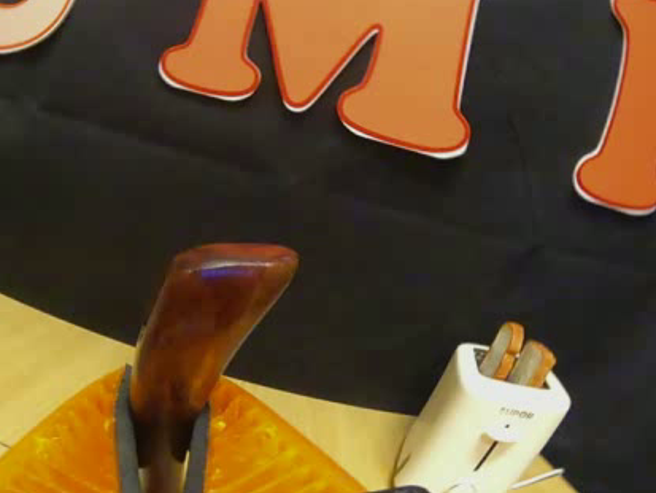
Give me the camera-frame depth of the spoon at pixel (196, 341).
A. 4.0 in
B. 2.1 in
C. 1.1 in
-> A. 4.0 in
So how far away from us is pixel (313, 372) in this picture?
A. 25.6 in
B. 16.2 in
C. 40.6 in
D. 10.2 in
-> A. 25.6 in
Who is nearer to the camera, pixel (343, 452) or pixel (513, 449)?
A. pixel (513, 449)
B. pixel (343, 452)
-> A. pixel (513, 449)
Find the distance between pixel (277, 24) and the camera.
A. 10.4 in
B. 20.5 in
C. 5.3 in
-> B. 20.5 in
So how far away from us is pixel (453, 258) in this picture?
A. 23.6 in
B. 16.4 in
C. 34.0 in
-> A. 23.6 in
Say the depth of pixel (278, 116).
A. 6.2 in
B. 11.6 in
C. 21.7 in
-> C. 21.7 in
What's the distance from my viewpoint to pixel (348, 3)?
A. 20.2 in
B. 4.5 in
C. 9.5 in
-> A. 20.2 in
